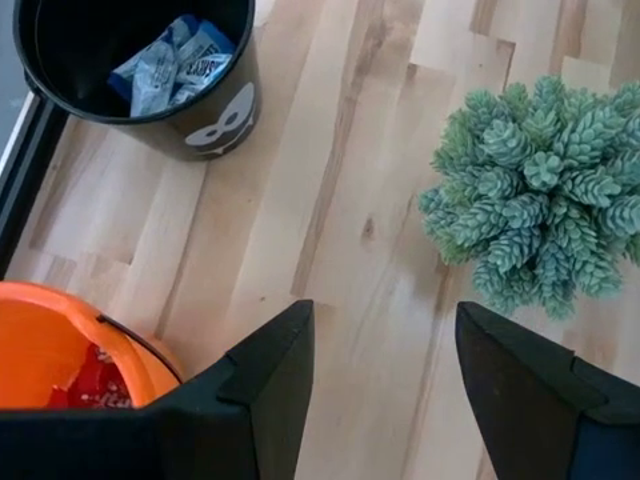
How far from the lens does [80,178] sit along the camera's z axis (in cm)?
37.6

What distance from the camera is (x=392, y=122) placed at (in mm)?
367

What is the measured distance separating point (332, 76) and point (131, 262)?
23.1 cm

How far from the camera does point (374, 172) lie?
0.361 m

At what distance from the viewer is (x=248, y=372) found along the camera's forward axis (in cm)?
6.8

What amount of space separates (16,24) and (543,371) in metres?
0.336

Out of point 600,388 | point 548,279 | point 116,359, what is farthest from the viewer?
point 548,279

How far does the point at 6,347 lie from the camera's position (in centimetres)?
27.4

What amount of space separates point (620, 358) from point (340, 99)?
0.311 m

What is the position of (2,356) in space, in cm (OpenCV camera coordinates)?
(-19.7, 7.2, 27.8)

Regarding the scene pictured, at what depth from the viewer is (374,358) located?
336 millimetres

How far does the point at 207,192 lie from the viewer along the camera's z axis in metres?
0.367

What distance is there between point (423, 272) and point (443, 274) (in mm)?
16

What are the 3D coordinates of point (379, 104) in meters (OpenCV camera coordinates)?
(0.051, -0.117, 0.371)

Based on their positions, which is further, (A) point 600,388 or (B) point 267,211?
(B) point 267,211

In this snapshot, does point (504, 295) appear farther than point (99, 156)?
No

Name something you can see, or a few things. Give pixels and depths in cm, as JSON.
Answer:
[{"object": "orange basket", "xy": [12, 350], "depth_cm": 27.9}]

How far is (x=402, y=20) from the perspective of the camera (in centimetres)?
38.3
